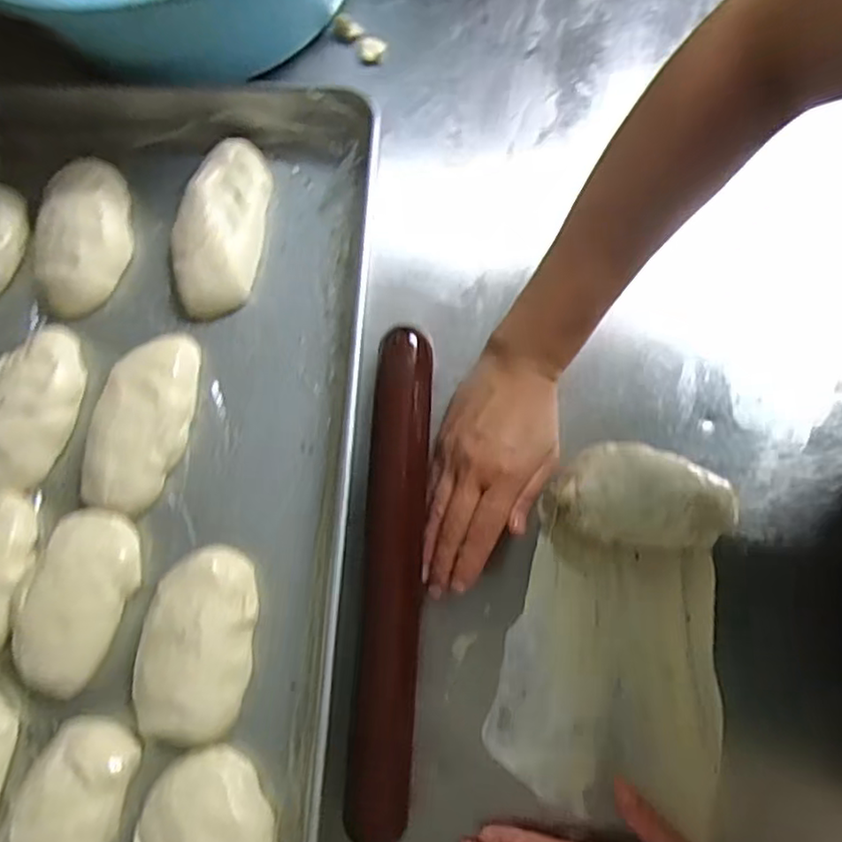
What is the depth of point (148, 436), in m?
0.453
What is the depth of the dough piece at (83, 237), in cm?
49.2
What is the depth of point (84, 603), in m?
0.425
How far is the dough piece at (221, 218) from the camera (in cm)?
49.1
